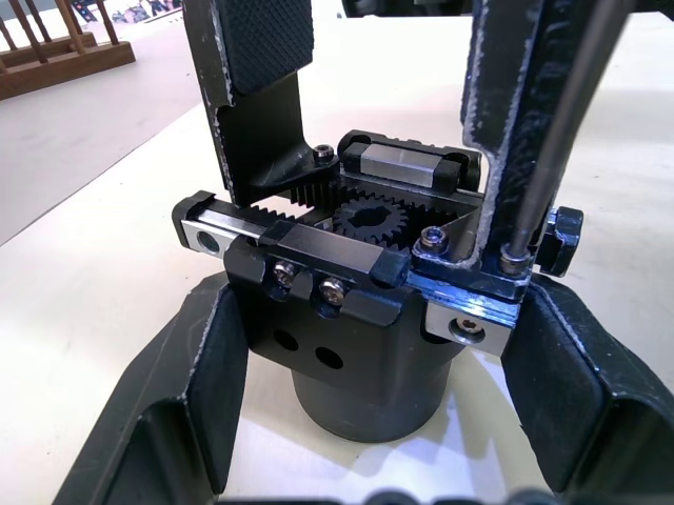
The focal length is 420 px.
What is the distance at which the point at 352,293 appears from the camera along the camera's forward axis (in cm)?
6.9

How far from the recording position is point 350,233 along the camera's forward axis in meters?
0.09

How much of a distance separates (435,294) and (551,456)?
0.108 ft

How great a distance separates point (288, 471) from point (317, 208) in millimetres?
71

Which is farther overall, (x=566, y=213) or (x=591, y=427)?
(x=566, y=213)

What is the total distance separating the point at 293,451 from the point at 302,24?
10.7cm

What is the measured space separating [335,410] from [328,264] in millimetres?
43

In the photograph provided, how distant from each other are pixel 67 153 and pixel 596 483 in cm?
35.5

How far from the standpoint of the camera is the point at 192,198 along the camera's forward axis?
93mm

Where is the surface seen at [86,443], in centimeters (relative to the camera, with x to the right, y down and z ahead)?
(-3.4, 2.6, 5.5)

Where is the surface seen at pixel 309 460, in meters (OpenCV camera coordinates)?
(-0.008, 0.057, 0.113)

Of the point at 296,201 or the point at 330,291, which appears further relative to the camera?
the point at 296,201

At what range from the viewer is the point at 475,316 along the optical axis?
0.216 feet

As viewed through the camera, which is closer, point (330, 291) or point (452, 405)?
point (330, 291)

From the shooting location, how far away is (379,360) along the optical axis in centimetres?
7.1

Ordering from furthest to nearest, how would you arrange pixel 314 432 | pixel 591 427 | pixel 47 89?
pixel 47 89 > pixel 314 432 > pixel 591 427

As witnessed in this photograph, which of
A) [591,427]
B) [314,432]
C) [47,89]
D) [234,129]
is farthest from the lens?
[47,89]

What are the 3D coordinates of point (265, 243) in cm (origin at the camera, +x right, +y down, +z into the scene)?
(-1.3, -0.1, 7.6)

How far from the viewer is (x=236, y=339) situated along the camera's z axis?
0.268 feet

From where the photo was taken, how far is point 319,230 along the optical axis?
0.08 meters

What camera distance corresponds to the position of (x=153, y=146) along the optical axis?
29.4cm

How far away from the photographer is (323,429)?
118 millimetres

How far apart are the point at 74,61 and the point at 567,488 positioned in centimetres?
53.5
